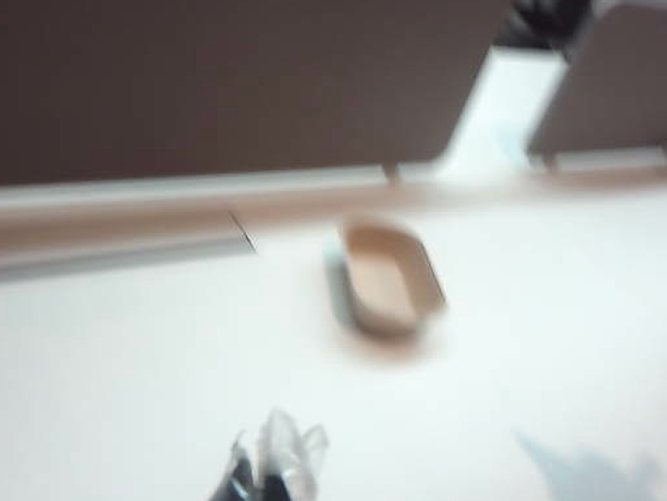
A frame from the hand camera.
Checking pixel [573, 196] against pixel [604, 427], the one with less depth is pixel [604, 427].
The distance separating pixel [170, 127] and pixel [219, 107] is roughly 6.4 centimetres.
The camera sees pixel [219, 107] at a depth of 72.8 centimetres.
Going straight from pixel [262, 72] to pixel [390, 397] covers 41.1 centimetres.
Pixel [262, 72] sits 72.2 centimetres from the camera.
The camera depth at pixel [170, 127] is 71.5 centimetres.
In the real scene, pixel [604, 427] and pixel [586, 408] are separated by 2.5 centimetres, point to point.
Measured from the camera, pixel [586, 408] is 65.8 centimetres away.
